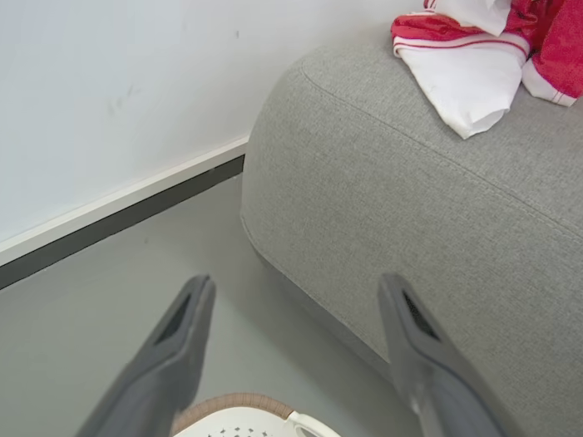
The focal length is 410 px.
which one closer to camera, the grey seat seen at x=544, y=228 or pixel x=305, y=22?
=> The grey seat seen at x=544, y=228.
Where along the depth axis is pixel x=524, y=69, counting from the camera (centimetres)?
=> 36.4 centimetres.
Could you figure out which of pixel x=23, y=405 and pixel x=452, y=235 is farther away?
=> Pixel x=23, y=405.
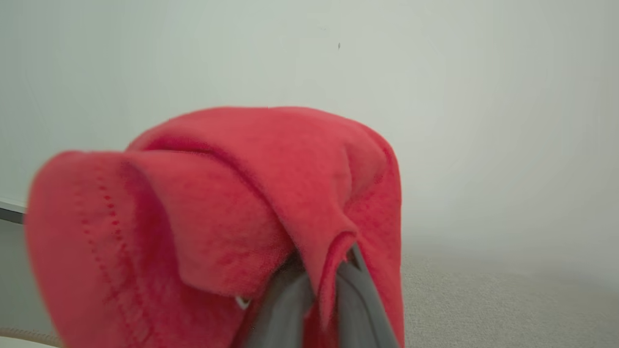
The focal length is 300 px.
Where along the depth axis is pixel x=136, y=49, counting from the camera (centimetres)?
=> 60.7 centimetres.
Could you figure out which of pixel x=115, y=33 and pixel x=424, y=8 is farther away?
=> Pixel x=115, y=33.
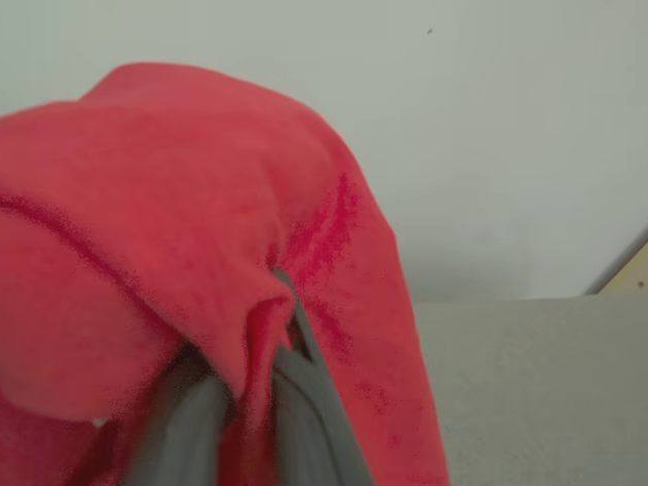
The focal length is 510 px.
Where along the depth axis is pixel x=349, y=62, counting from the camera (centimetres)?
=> 46.8 centimetres.
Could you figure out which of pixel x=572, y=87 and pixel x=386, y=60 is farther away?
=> Pixel x=572, y=87.
